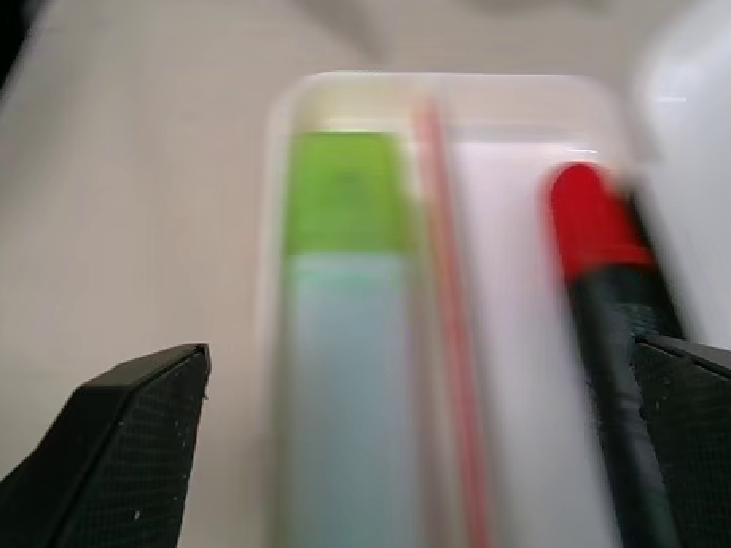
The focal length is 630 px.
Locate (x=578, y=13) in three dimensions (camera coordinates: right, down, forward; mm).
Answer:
(74, -91, 222)

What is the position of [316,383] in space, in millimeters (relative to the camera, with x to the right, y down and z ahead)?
(-10, 23, 130)

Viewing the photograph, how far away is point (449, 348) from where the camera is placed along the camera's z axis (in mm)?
135

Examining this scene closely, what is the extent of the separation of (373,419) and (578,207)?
73 mm

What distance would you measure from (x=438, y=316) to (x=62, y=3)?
0.17 metres

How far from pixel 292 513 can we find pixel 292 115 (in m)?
0.11

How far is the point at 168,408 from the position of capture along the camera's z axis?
83 millimetres

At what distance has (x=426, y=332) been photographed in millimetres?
137

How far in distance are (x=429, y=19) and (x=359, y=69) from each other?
37 mm

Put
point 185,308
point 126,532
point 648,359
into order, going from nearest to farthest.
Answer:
point 126,532 → point 648,359 → point 185,308

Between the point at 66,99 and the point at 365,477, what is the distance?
0.14 meters

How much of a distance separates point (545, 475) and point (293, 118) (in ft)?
0.37

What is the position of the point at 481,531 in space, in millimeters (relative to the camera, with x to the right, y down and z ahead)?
(21, 47, 113)

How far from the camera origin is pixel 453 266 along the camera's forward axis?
147 mm

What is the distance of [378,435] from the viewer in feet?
0.40

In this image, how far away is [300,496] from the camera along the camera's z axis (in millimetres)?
115

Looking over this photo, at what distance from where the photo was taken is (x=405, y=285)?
14.3cm

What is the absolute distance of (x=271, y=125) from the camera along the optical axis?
7.20 inches

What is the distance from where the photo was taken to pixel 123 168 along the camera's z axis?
172 mm

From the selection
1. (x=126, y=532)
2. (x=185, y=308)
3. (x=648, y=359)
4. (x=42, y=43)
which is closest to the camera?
(x=126, y=532)

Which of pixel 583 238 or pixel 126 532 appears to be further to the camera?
pixel 583 238

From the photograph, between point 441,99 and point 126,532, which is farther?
point 441,99

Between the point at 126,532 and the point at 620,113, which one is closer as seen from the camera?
the point at 126,532
